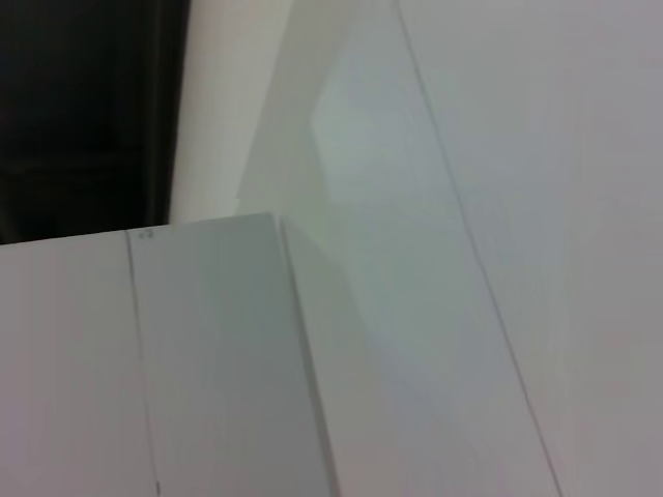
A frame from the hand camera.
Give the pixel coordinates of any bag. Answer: Bag not found
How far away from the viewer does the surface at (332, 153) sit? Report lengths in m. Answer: Around 1.08 m
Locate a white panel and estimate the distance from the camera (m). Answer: (208, 362), 1.36 m
